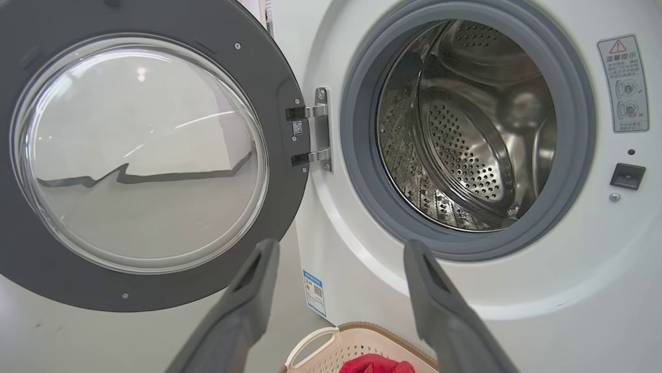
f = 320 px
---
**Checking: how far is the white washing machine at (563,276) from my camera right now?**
~0.351 metres

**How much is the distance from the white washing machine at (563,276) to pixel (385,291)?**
~0.269 metres

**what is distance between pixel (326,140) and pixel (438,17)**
~0.258 metres

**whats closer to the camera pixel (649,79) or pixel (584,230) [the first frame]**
pixel (649,79)

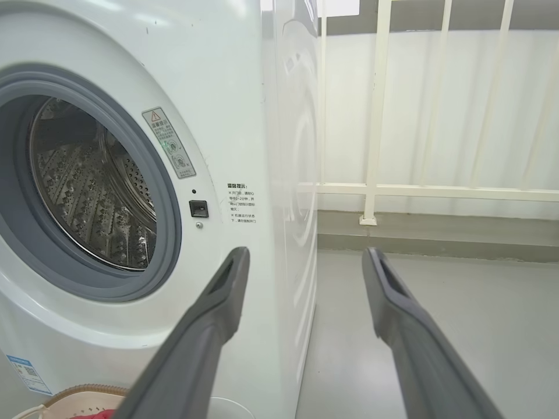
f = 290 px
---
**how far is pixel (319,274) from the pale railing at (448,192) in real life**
~0.618 metres

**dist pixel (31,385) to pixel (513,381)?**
~1.052 metres

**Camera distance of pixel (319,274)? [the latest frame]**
~1.037 metres

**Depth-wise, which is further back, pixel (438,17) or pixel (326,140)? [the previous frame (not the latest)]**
pixel (326,140)

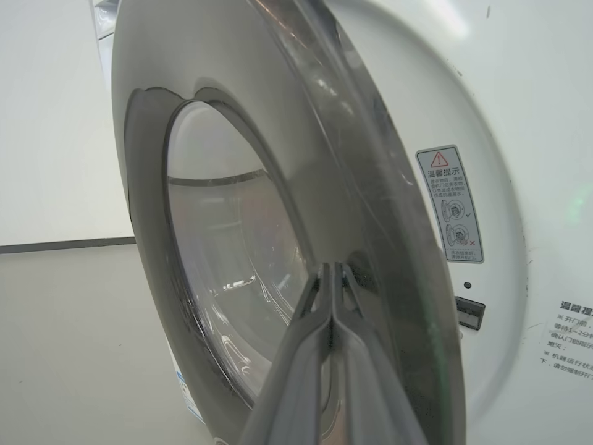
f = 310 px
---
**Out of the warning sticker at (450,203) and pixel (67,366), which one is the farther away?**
pixel (67,366)

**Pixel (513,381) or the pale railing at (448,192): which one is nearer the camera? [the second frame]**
pixel (513,381)

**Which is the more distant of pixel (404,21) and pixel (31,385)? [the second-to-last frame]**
pixel (404,21)

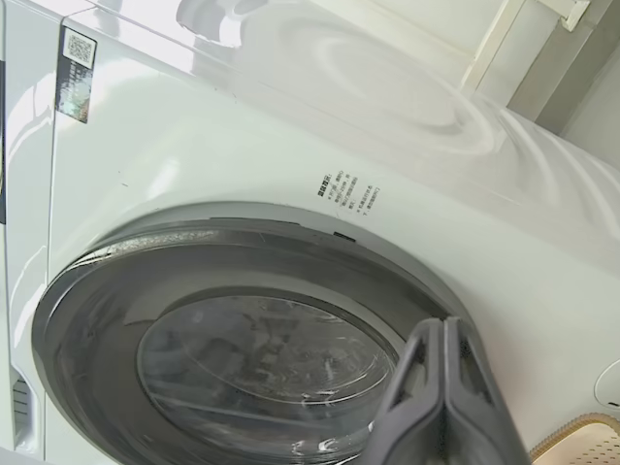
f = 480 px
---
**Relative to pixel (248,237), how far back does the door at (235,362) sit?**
~0.188 metres

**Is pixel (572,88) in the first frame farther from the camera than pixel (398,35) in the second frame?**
no

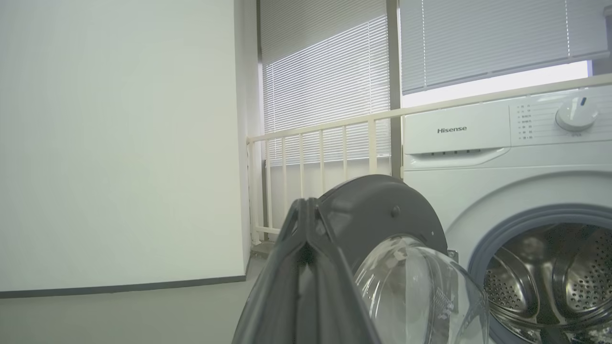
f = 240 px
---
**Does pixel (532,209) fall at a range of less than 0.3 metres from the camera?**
no

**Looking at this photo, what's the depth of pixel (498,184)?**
~0.435 metres

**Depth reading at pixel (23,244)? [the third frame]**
~1.484 metres

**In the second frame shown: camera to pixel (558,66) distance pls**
~0.889 metres

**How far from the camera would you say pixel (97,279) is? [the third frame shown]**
~1.302 metres

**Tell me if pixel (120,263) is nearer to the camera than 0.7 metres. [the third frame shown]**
no

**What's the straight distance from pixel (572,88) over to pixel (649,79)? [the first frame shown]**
~0.056 metres

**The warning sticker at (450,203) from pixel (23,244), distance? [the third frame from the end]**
~1.892 metres

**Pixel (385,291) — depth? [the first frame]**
~0.544 metres

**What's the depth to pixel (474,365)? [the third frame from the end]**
~0.226 metres

